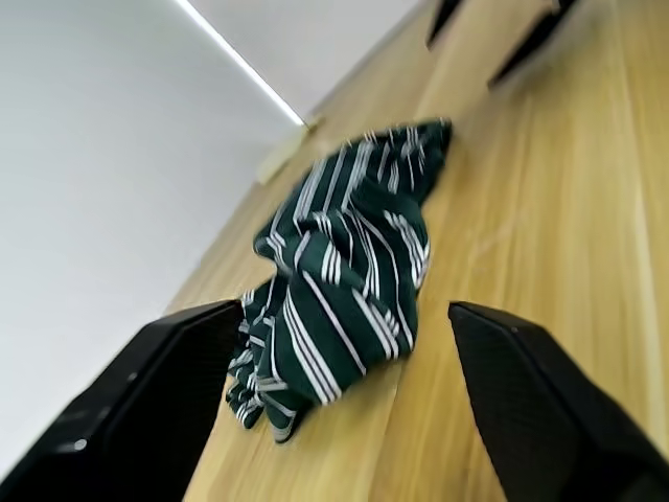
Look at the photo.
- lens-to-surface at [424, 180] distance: 26 cm
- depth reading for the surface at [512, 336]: 7 cm
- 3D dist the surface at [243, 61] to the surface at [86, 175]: 58 cm
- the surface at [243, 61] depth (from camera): 95 cm
